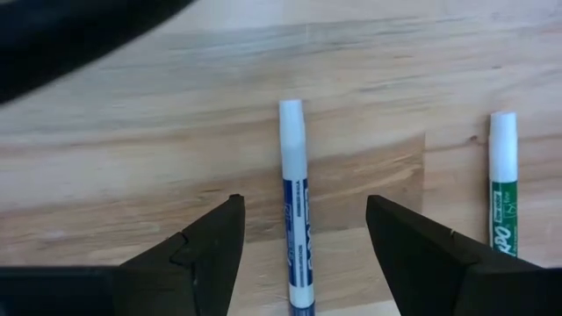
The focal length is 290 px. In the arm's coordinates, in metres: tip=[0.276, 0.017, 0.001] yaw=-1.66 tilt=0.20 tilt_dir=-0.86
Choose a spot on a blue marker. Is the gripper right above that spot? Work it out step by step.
Blue marker: at (296, 254)
Going straight down, the gripper lands at: (306, 206)
Gap right in the image: about -0.004 m
Gap up in the image: about -0.021 m
Image right, in the arm's axes = (cos(yaw), sin(yaw)) = (cos(-1.66), sin(-1.66)) = (-0.089, -0.996)
Image up, in the arm's axes = (-sin(yaw), cos(yaw)) = (0.996, -0.089)
Move = gap right * image right + gap up * image up = -0.004 * (-0.089, -0.996) + (-0.021) * (0.996, -0.089) = (-0.021, 0.006) m
Target = tip + move = (0.276, 0.017) + (-0.021, 0.006) = (0.255, 0.023) m
Distance to move = sqrt((-0.021)^2 + 0.006^2) = 0.022 m
Lined up (within 0.02 m)? 0.022 >= 0.02, so no
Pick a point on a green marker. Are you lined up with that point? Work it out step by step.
Green marker: at (503, 197)
Going straight down, the gripper lands at: (306, 206)
Gap right in the image: about 0.089 m
Gap up in the image: about -0.001 m
Image right, in the arm's axes = (cos(yaw), sin(yaw)) = (cos(-1.66), sin(-1.66)) = (-0.089, -0.996)
Image up, in the arm's axes = (-sin(yaw), cos(yaw)) = (0.996, -0.089)
Move = gap right * image right + gap up * image up = 0.089 * (-0.089, -0.996) + (-0.001) * (0.996, -0.089) = (-0.009, -0.089) m
Target = tip + move = (0.276, 0.017) + (-0.009, -0.089) = (0.267, -0.072) m
Distance to move = sqrt((-0.009)^2 + (-0.089)^2) = 0.089 m
Lined up (within 0.02 m)? 0.089 >= 0.02, so no
